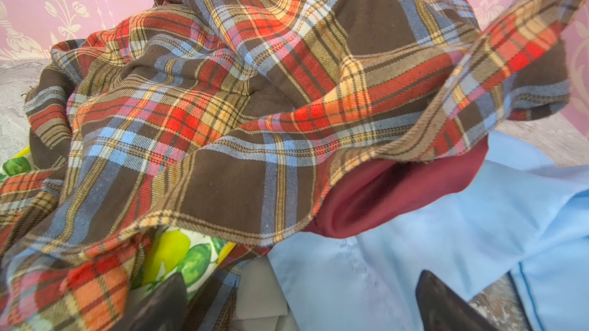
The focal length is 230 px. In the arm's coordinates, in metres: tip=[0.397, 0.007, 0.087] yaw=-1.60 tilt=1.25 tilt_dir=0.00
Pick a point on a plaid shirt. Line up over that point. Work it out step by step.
Plaid shirt: at (300, 63)
Going straight down, the gripper lands at: (303, 319)
Error right in the image ≈ 0.005 m
Error up in the image ≈ 0.109 m
Image right, in the arm's axes = (cos(yaw), sin(yaw)) = (cos(-1.60), sin(-1.60)) = (-0.029, -1.000)
Image up, in the arm's axes = (-sin(yaw), cos(yaw)) = (1.000, -0.029)
Move = error right * image right + error up * image up = 0.005 * (-0.029, -1.000) + 0.109 * (1.000, -0.029) = (0.109, -0.008) m
Goal = tip + move = (0.397, 0.007) + (0.109, -0.008) = (0.506, -0.001) m
Length of the move = sqrt(0.109^2 + (-0.008)^2) = 0.109 m
Lined up before moving (within 0.02 m)? 0.109 >= 0.02, so no
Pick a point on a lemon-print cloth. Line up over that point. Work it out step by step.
Lemon-print cloth: at (20, 164)
Going straight down, the gripper lands at: (303, 319)
Error right in the image ≈ -0.236 m
Error up in the image ≈ 0.103 m
Image right, in the arm's axes = (cos(yaw), sin(yaw)) = (cos(-1.60), sin(-1.60)) = (-0.029, -1.000)
Image up, in the arm's axes = (-sin(yaw), cos(yaw)) = (1.000, -0.029)
Move = error right * image right + error up * image up = -0.236 * (-0.029, -1.000) + 0.103 * (1.000, -0.029) = (0.110, 0.233) m
Goal = tip + move = (0.397, 0.007) + (0.110, 0.233) = (0.507, 0.240) m
Length of the move = sqrt(0.110^2 + 0.233^2) = 0.258 m
Lined up before moving (within 0.02 m)? 0.258 >= 0.02, so no
